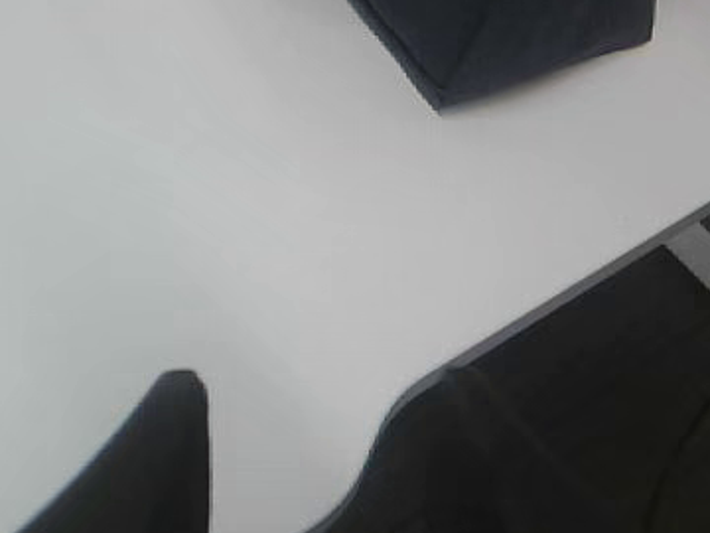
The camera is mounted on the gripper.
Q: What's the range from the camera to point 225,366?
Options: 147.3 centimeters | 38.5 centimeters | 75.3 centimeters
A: 38.5 centimeters
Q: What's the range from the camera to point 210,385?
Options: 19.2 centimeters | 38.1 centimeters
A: 38.1 centimeters
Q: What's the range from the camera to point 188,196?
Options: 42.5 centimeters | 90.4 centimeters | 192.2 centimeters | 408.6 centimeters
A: 42.5 centimeters
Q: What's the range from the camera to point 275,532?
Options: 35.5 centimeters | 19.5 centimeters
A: 35.5 centimeters
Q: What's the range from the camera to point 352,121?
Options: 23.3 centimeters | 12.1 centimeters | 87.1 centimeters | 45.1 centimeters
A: 45.1 centimeters
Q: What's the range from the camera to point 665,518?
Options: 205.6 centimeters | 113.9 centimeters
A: 113.9 centimeters
